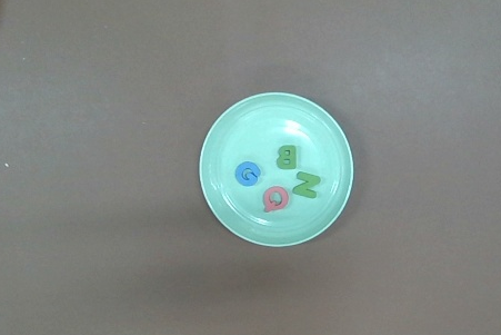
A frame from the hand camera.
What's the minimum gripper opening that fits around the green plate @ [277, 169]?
0.197 meters
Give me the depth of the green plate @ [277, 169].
0.576 meters
